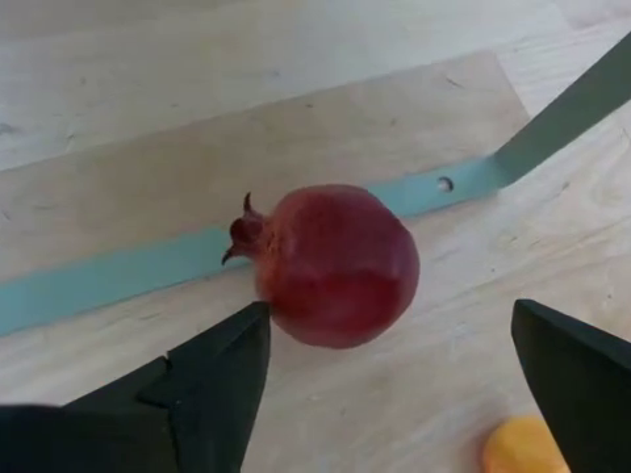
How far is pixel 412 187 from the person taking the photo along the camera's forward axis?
0.16 meters

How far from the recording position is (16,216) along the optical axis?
13.6 centimetres

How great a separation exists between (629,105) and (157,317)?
223 millimetres

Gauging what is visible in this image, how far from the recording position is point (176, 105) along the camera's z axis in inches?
6.10

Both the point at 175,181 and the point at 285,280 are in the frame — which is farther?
the point at 175,181

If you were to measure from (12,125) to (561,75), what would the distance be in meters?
0.22

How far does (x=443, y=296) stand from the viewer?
0.15m

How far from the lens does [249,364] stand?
0.09 metres

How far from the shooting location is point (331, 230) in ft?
0.35

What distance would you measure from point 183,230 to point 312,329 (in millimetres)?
60

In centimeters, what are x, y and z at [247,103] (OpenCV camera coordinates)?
(-2.5, -4.9, 15.9)

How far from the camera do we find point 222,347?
8.0 centimetres

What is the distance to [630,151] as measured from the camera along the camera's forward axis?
0.599 feet

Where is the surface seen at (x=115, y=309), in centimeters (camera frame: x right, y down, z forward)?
(-6.0, 2.2, 13.3)

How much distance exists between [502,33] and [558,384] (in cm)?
16.8

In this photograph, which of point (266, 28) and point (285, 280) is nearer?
point (285, 280)

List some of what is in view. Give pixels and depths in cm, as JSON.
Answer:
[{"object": "dark red ball", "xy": [331, 266], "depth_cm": 10.4}]

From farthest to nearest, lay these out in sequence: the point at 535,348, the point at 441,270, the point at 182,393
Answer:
the point at 441,270 → the point at 535,348 → the point at 182,393
